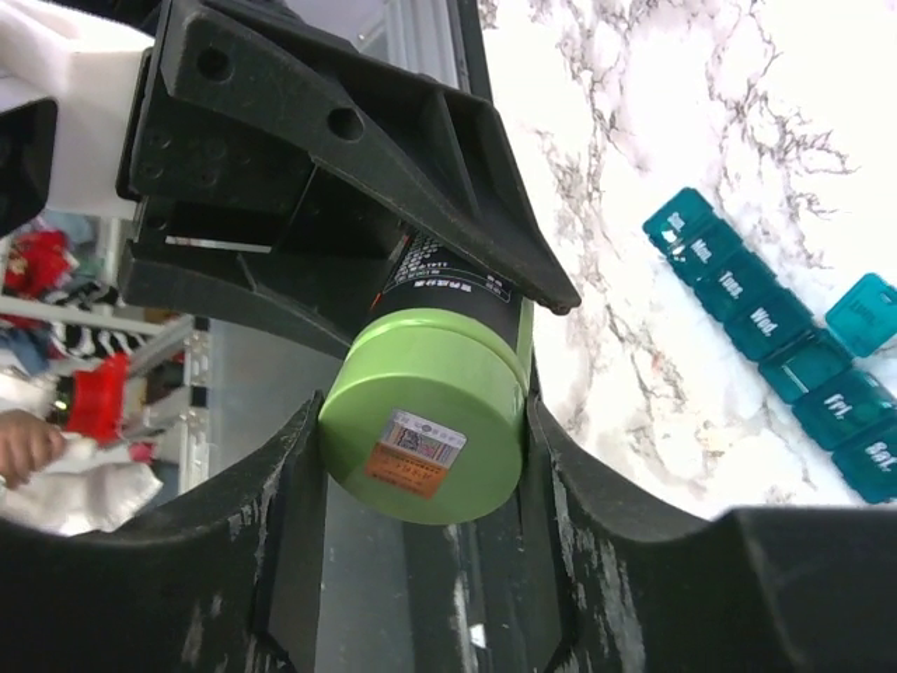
Seen from the wrist camera, the teal pill organiser at <785, 323> is offset from the fingertips by 18.7cm right.
Ignoring sideways offset, the teal pill organiser at <785, 323> is ahead of the fingertips along the approach axis by 11.4cm.
